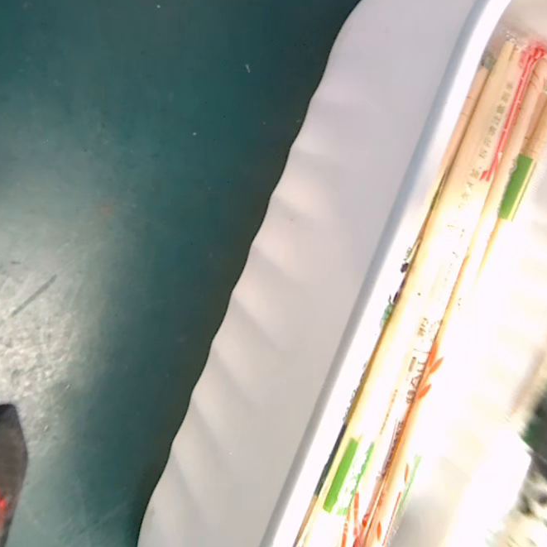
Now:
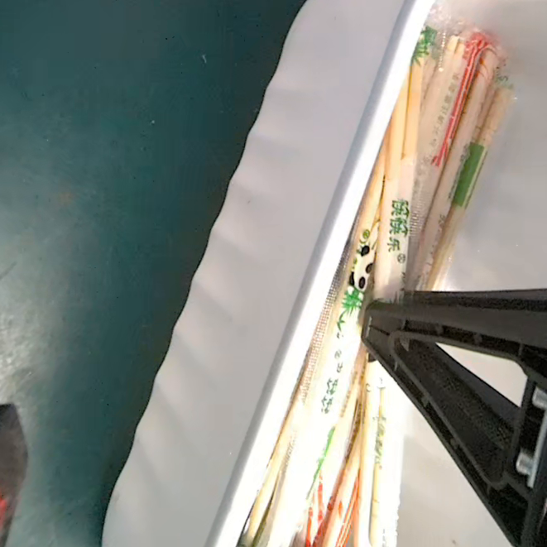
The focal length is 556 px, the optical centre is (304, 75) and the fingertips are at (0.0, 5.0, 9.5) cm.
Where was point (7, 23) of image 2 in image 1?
[50, 34]
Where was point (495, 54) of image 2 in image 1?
out of view
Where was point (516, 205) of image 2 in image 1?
out of view
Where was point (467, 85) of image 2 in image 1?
[521, 96]
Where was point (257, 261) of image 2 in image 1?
[296, 280]
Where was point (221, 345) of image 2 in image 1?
[258, 363]
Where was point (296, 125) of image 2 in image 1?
[340, 139]
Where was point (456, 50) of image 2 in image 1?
[511, 57]
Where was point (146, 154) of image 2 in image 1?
[187, 166]
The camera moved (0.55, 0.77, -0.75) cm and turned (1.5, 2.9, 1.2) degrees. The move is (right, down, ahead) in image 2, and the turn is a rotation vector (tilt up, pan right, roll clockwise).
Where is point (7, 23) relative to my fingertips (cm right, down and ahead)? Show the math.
Match in image 1: (50, 34)
Lens distortion: small
Without the rotation = (50, 34) rotated by (-1.5, -2.9, -1.2) degrees = (15, 54)
Parallax in y = 54 - 23 = 31 px
Pixels from centre = 54 - 75 = -21 px
Depth = (focal length * move down - pixels from centre * move ahead) / parallax = (556 * 0.77 - (-21) * (-0.75)) / 31 = (428.12 - 15.75) / 31 = 412.37 / 31 = 13.3 cm
Right of the camera = (x - centre x) * depth / focal length = (7 - 304) * 13.3 / 556 = -7.1 cm
Down from the camera = (y - centre y) * depth / focal length = (23 - 75) * 13.3 / 556 = -1.2 cm
Offset = (right, down, depth) - fingertips = (-7.1, -1.2, 13.3) - (0.0, 5.0, 9.5) = (-7.1, -6.2, 3.8) cm
Between the fingers? no
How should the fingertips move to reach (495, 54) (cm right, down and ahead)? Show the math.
Match in image 1: out of view, so can't triangulate
Depth ≈ 23.6 cm
Right of the camera = (x - centre x) * depth / focal length = (495 - 304) * 23.6 / 556 = 8.1 cm
Down from the camera = (y - centre y) * depth / focal length = (54 - 75) * 23.6 / 556 = -0.9 cm
Offset = (right, down, depth) - fingertips = (8.1, -0.9, 23.6) - (0.0, 5.0, 9.5) = (8.1, -5.9, 14.1) cm
Between the fingers? no
